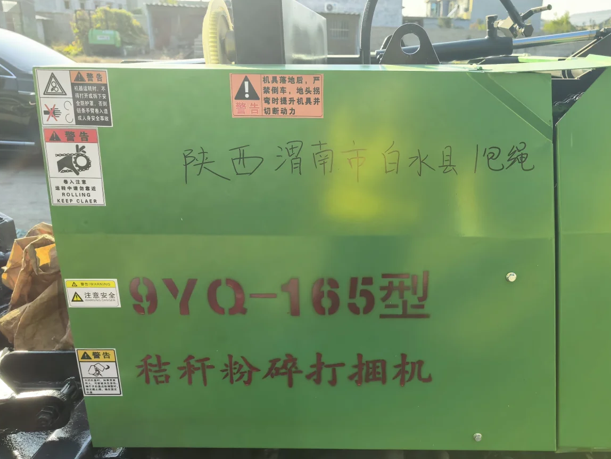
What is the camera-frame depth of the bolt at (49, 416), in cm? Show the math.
Edge pixels: (48, 405), (48, 429)
Actual size parallel to the image plane ≈ 4.7 cm
Size in the image = 429 - 405 = 24 px
Focal length ≈ 530 px
Depth = focal length · actual size / size in the image = 530 · 4.7 / 24 = 103.8 cm
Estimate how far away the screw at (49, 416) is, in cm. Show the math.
Edge pixels: (47, 405), (47, 430)
Actual size parallel to the image plane ≈ 4.7 cm
Size in the image = 430 - 405 = 25 px
Depth = focal length · actual size / size in the image = 530 · 4.7 / 25 = 99.6 cm
